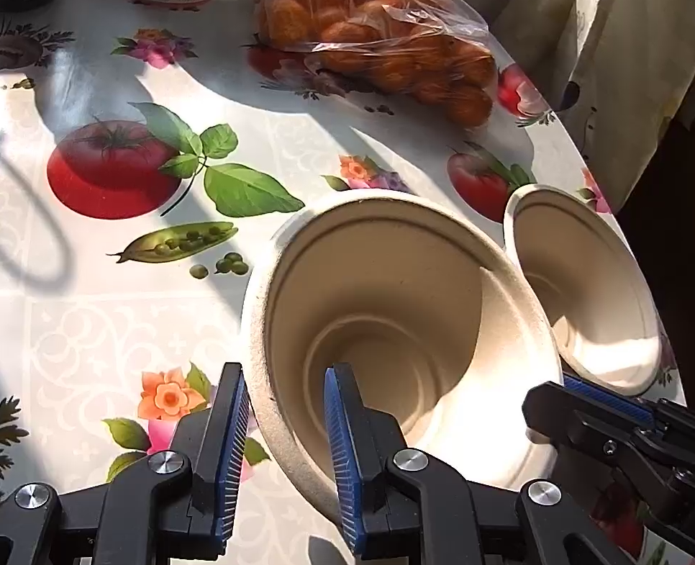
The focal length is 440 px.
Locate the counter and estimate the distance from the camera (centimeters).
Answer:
(11, 242), 14.7 centimeters

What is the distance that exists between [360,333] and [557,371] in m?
0.085

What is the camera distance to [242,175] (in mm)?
219

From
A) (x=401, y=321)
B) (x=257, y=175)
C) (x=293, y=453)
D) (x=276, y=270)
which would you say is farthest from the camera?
(x=257, y=175)

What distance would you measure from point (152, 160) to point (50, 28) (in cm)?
16.3

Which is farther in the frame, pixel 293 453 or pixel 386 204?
pixel 386 204

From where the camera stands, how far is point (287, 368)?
0.155 m

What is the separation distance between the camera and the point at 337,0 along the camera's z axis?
10.97 inches

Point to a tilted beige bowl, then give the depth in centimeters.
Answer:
[399, 314], 19.5 centimeters

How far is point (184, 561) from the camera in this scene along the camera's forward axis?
0.122m

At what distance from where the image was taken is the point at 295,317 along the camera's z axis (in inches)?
6.28

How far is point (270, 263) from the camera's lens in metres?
0.133

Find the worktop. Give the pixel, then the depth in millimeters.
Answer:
(11, 285), 139 millimeters

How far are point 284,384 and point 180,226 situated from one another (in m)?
0.090

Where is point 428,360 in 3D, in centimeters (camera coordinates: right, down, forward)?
(3.7, 3.5, 19.6)

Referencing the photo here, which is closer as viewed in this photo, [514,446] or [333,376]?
[333,376]

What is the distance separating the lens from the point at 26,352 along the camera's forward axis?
0.131 metres

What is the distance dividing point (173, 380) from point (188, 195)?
3.61 inches

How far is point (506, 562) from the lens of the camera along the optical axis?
2.63 inches

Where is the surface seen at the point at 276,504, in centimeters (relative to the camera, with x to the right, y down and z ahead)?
(-2.3, 8.1, 14.6)
